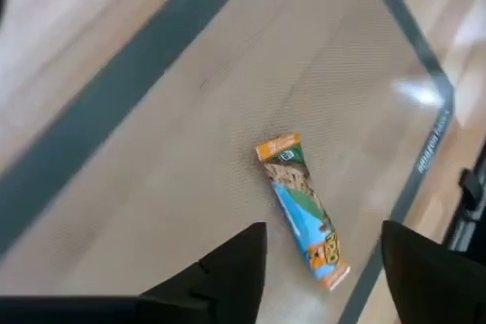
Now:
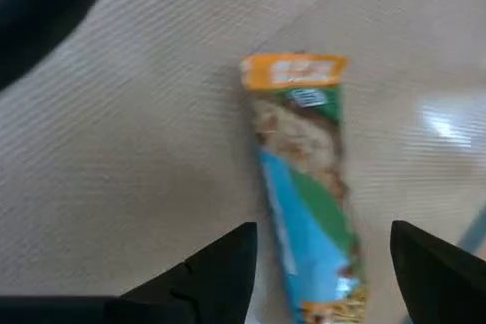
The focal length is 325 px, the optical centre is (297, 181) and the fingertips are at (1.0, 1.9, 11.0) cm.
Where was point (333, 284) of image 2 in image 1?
[319, 235]
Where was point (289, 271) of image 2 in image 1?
[296, 234]
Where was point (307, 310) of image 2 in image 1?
[310, 251]
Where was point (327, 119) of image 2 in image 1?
[297, 162]
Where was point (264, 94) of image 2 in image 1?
[268, 160]
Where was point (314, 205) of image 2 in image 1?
[301, 201]
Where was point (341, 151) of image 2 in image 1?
[307, 174]
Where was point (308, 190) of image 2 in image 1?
[297, 195]
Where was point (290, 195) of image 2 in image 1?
[289, 199]
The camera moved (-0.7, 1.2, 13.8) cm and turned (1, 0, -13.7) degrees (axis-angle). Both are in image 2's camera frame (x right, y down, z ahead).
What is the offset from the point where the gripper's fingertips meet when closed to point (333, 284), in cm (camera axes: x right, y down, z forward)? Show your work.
In image 1: (319, 235)
Lens distortion: small
With the camera's turn undone = (319, 235) rotated by (-1, 0, 13.7) degrees = (305, 244)
Parallax in y = 244 − 284 = -40 px
Pixels from centre = 244 − 181 = 63 px
Depth = (focal length × move down − pixels from centre × move ahead) / parallax = (325 × 1.2 − 63 × 13.8) / (-40) = (390 − 869.4) / (-40) = -479.4 / (-40) = 12.0 cm
Right of the camera = (x − centre x) × depth / focal length = (333 − 297) × 12.0 / 325 = 1.3 cm
Down from the camera = (y − centre y) × depth / focal length = (284 − 181) × 12.0 / 325 = 3.8 cm
From the fingertips = (right, down, depth) − fingertips = (1.3, 3.8, 12.0) − (1.0, 1.9, 11.0) = (0.3, 1.9, 1.0) cm
Between the fingers? no
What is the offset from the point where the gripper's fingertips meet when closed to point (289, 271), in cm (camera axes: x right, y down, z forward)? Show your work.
In image 1: (296, 234)
Lens distortion: small
With the camera's turn undone = (296, 234) rotated by (-1, 0, 13.7) degrees = (283, 238)
Parallax in y = 238 − 271 = -33 px
Pixels from centre = 238 − 181 = 57 px
Depth = (focal length × move down − pixels from centre × move ahead) / parallax = (325 × 1.2 − 57 × 13.8) / (-33) = (390 − 786.6) / (-33) = -396.6 / (-33) = 12.0 cm
Right of the camera = (x − centre x) × depth / focal length = (289 − 297) × 12.0 / 325 = -0.3 cm
Down from the camera = (y − centre y) × depth / focal length = (271 − 181) × 12.0 / 325 = 3.3 cm
From the fingertips = (right, down, depth) − fingertips = (-0.3, 3.3, 12.0) − (1.0, 1.9, 11.0) = (-1.3, 1.4, 1.0) cm
Between the fingers? maybe
